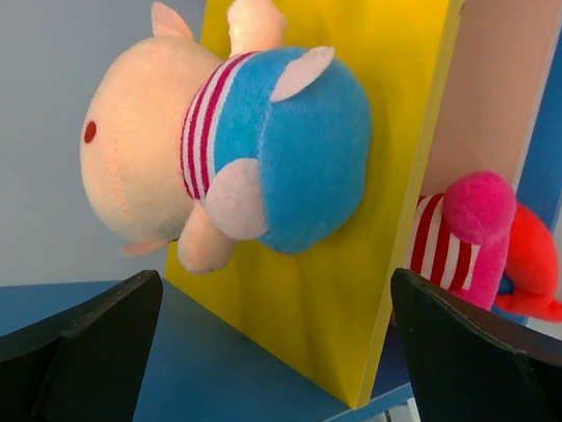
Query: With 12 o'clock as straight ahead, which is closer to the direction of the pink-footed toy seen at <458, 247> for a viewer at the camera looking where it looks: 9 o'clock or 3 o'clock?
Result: 3 o'clock
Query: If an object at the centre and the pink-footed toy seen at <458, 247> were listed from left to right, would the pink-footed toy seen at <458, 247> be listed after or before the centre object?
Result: after
